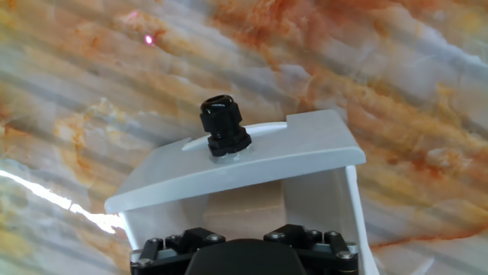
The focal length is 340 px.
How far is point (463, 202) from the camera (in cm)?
31.1
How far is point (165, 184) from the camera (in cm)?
21.8
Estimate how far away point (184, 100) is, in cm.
29.5
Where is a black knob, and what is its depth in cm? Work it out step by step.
Location: (229, 140)
Endpoints: (214, 97), (233, 152)
Size in pixels = √((233 - 214)² + (152 - 97)²) = 58 px
True size ≈ 3.7 cm
Distance = focal length · true size / size in pixels = 340 · 3.7 / 58 = 21.7 cm
